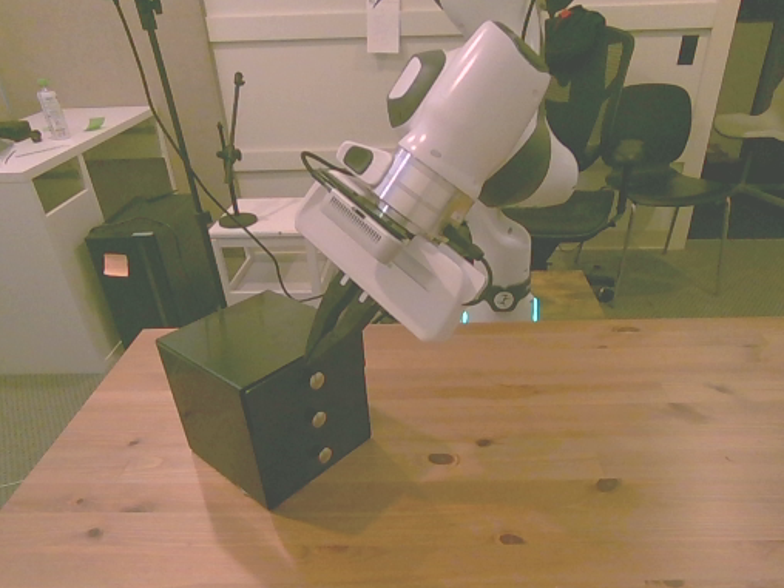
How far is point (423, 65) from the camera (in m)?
0.54
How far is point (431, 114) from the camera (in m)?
0.50
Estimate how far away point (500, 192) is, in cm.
61.4
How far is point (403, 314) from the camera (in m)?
0.54
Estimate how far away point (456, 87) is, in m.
0.49
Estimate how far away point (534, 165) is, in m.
0.60
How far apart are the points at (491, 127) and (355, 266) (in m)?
0.17
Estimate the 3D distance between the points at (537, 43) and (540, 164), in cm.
17.4
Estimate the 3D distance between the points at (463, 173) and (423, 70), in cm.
10.8
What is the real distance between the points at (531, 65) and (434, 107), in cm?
8.4
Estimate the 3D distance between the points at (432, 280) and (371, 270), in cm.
6.3
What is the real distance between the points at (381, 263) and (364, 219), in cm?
4.7
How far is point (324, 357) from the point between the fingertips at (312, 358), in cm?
1.4
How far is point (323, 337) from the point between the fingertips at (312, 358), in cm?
3.2
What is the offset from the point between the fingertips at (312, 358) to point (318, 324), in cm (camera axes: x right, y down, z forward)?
0.9, -3.3, -1.7
